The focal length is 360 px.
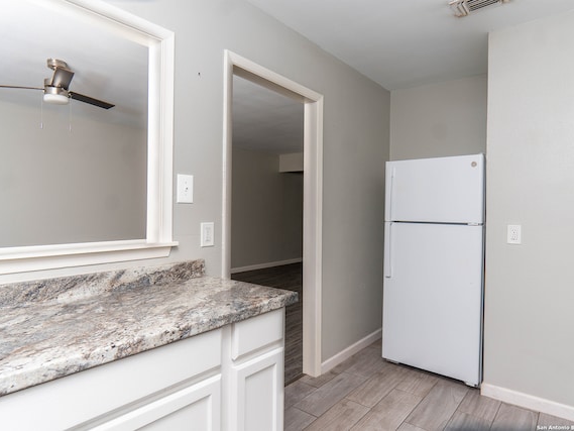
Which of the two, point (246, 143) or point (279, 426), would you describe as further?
point (246, 143)

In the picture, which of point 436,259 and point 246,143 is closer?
point 436,259

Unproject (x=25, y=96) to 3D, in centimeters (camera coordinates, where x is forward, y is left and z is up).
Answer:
(125, 89, 41)

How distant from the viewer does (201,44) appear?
176cm

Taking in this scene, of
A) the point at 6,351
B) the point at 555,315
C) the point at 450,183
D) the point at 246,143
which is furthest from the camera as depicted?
the point at 246,143

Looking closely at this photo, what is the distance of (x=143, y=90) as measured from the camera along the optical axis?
5.20ft

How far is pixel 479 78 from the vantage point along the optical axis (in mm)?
3004

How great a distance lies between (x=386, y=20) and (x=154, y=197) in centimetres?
174

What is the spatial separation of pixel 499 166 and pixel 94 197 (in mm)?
2293

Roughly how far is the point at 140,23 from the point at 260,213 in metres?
5.86

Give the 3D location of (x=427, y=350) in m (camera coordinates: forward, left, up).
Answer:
(2.57, -1.02, -0.99)

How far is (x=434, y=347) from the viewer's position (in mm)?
2535

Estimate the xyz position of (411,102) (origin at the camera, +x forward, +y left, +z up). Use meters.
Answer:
(3.37, -1.19, 1.08)

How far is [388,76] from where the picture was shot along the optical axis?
309cm

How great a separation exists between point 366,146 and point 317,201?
0.89 meters

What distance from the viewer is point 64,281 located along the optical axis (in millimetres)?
1295

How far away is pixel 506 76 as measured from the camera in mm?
2221

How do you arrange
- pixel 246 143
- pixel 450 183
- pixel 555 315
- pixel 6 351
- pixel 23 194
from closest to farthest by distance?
pixel 6 351 → pixel 23 194 → pixel 555 315 → pixel 450 183 → pixel 246 143

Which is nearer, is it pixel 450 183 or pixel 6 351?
pixel 6 351

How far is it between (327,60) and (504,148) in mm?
1376

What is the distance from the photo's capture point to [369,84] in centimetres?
316

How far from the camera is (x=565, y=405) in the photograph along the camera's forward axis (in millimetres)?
2030

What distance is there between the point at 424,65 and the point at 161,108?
7.17 feet
